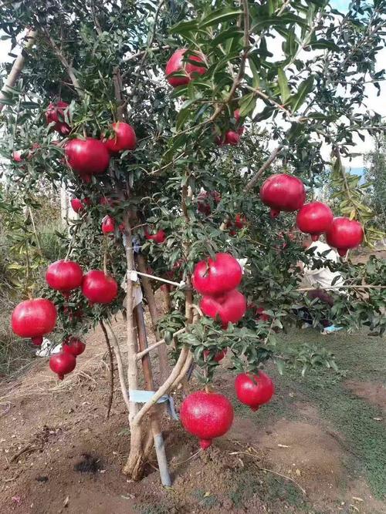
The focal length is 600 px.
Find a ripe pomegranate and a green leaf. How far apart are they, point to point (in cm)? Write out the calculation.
Ripe pomegranate: pixel (206, 416), depth ≈ 107.2 cm
Green leaf: pixel (219, 17), depth ≈ 79.9 cm
Offset in the image plane ≈ 60.7 cm
Depth offset = 107.2 - 79.9 = 27.3 cm
Distance = sqrt(offset in the image plane^2 + depth offset^2) = sqrt(60.7^2 + 27.3^2) = 66.6 cm
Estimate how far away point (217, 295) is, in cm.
102.8
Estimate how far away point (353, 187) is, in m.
1.135
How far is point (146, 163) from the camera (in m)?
1.219
